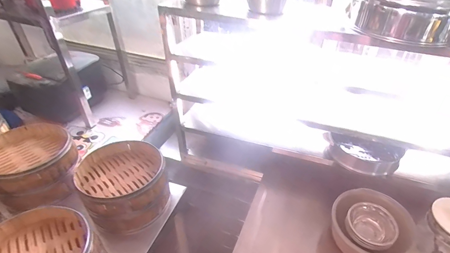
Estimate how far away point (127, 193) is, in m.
0.657
